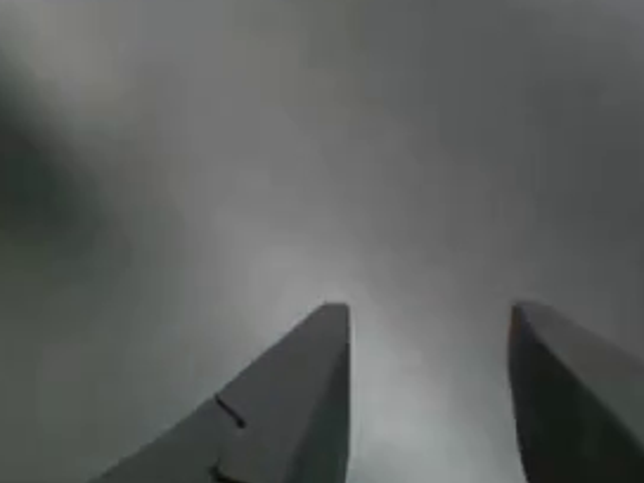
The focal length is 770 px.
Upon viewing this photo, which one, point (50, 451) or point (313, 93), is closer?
point (50, 451)

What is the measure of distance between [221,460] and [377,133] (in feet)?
0.78

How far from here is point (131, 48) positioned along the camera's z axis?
1.005 ft

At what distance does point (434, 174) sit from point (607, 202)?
0.07 m

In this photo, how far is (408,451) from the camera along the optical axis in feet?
0.80

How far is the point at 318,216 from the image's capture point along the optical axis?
27.7 centimetres

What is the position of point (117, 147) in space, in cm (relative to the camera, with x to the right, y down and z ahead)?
(-7.6, -3.5, 28.8)

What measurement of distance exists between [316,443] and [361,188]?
8.54 inches

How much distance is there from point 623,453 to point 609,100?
0.26 metres

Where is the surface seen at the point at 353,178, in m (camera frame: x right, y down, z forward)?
(0.012, -0.023, 0.283)

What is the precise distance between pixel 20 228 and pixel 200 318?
7.3 cm

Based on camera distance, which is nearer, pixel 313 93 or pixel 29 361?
pixel 29 361

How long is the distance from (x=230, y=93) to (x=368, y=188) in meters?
0.07

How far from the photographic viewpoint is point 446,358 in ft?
0.84

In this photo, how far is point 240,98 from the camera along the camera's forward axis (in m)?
0.30

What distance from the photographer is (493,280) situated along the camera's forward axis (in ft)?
0.88

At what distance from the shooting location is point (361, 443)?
245mm

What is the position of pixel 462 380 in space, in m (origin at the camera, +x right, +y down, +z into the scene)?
(0.047, 0.045, 0.253)

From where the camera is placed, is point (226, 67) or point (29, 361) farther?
point (226, 67)

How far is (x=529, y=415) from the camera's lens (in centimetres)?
9.5

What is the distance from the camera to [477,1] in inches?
12.50
